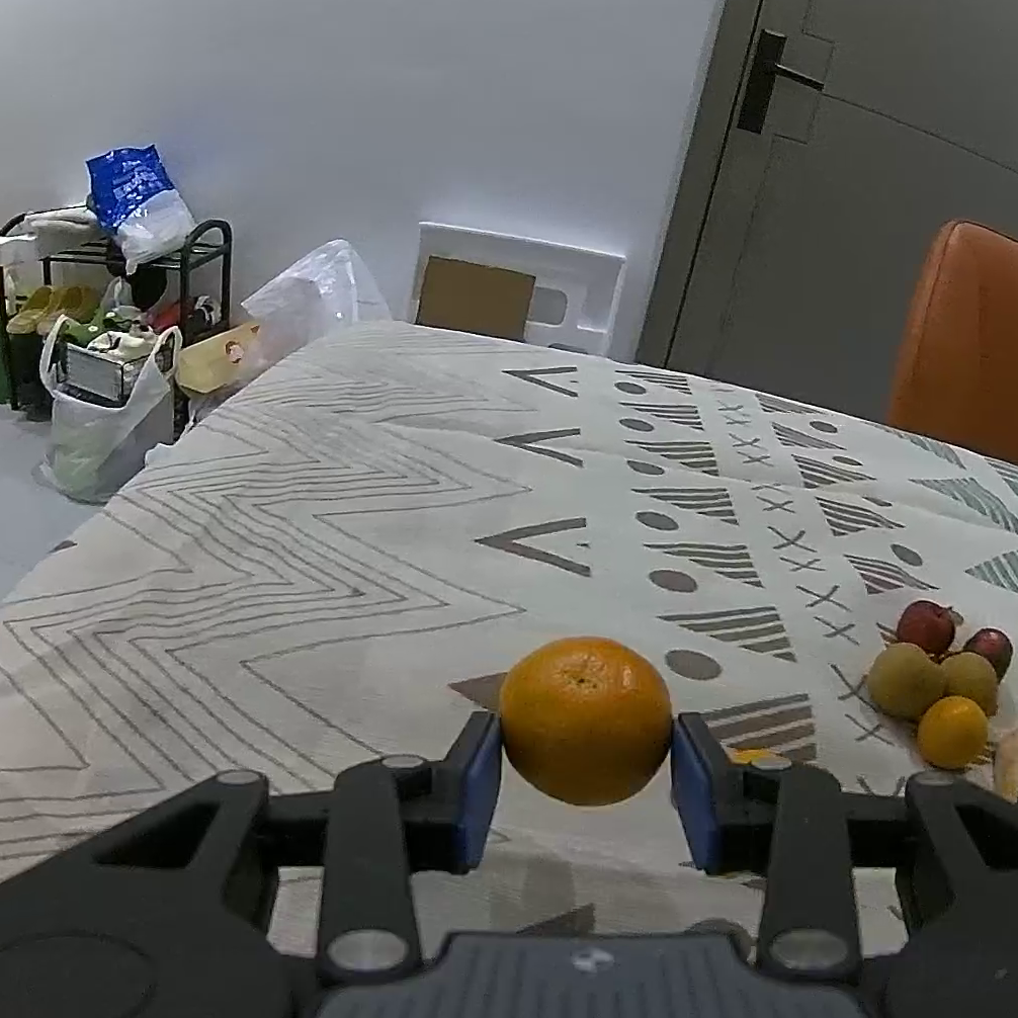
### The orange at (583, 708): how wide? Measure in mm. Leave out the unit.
33

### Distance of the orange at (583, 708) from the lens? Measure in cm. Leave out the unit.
14.0

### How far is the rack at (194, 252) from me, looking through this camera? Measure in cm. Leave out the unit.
148.2

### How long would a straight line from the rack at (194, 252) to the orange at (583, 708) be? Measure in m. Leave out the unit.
1.782

